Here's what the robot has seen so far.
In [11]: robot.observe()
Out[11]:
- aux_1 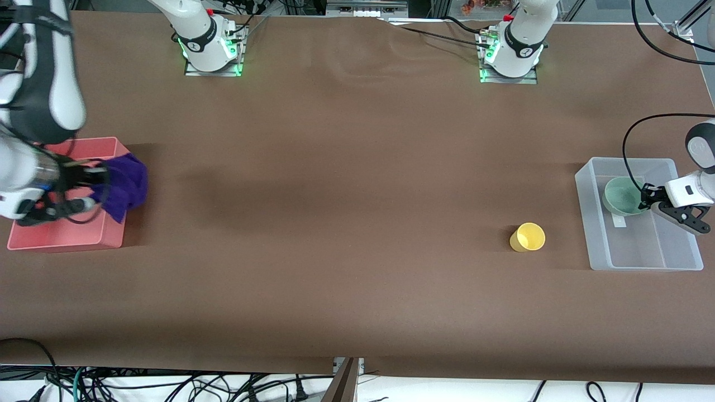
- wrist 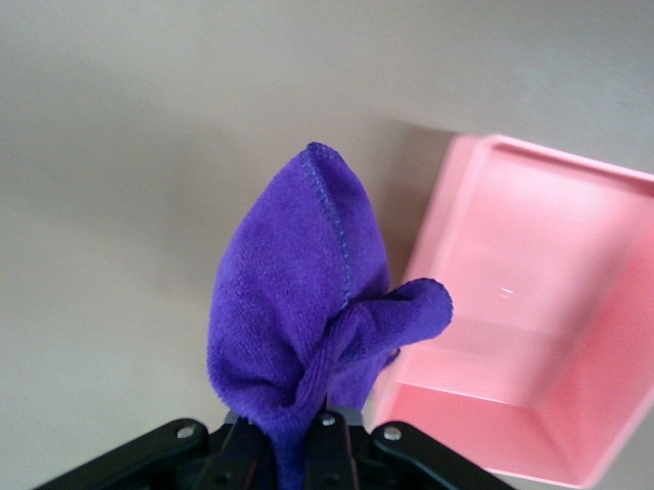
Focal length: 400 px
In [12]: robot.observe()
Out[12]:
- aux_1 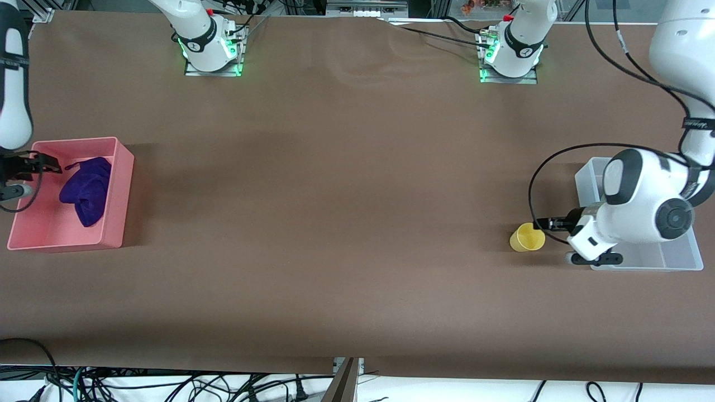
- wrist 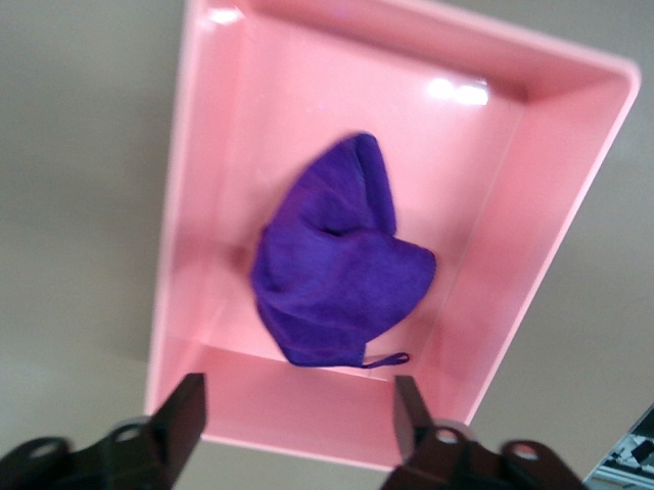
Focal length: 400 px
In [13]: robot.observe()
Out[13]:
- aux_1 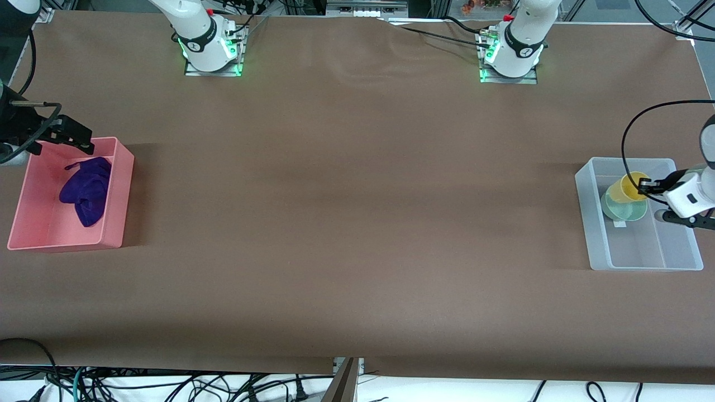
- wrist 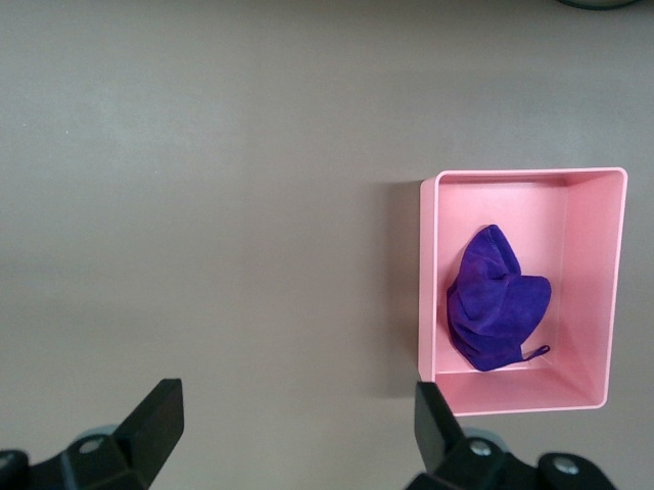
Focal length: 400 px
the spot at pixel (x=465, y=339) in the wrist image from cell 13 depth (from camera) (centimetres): 58.4
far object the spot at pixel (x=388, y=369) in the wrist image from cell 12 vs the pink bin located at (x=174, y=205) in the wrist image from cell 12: spot at pixel (x=388, y=369) in the wrist image from cell 12
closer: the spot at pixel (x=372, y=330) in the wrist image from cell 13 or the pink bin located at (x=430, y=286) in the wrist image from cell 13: pink bin located at (x=430, y=286) in the wrist image from cell 13
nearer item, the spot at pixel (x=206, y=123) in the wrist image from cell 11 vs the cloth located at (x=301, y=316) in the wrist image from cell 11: cloth located at (x=301, y=316) in the wrist image from cell 11
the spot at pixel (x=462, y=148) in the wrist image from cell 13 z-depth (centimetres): 56.8
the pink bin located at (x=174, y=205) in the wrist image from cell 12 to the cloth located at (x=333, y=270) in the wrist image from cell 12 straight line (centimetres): 12.3
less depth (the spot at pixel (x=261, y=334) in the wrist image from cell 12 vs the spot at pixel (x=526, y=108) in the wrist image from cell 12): spot at pixel (x=526, y=108) in the wrist image from cell 12
